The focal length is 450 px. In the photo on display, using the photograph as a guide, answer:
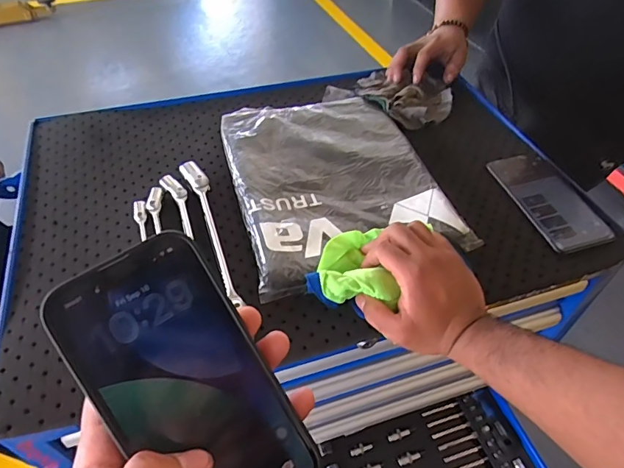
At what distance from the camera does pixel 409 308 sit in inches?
16.36

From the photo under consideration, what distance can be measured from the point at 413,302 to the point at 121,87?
8.705 feet

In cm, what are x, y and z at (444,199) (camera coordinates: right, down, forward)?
(15.7, -4.0, 53.3)

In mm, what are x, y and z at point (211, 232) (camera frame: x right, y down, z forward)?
(-112, -2, 507)

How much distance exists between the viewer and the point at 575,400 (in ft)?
1.02

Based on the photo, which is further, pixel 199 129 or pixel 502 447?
pixel 502 447

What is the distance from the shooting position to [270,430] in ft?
0.75

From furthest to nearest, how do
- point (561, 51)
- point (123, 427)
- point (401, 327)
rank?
point (561, 51) > point (401, 327) > point (123, 427)

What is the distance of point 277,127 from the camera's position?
2.062 feet

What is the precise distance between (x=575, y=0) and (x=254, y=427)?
984 millimetres

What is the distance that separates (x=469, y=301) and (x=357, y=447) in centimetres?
43.2

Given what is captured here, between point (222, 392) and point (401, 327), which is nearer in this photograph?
point (222, 392)

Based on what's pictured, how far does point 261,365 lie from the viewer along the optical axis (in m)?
0.23

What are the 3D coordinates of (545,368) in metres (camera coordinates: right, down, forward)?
(0.175, 0.101, 0.337)

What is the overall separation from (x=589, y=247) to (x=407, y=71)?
39.4 centimetres

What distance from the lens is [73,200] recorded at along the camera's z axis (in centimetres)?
55.8

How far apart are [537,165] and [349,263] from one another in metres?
0.31

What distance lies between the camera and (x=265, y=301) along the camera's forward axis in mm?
458

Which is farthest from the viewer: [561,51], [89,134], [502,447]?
[561,51]

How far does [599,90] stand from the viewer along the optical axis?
923 mm

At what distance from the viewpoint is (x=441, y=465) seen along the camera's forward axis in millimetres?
729

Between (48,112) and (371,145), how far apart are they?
7.972ft

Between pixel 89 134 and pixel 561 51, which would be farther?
pixel 561 51
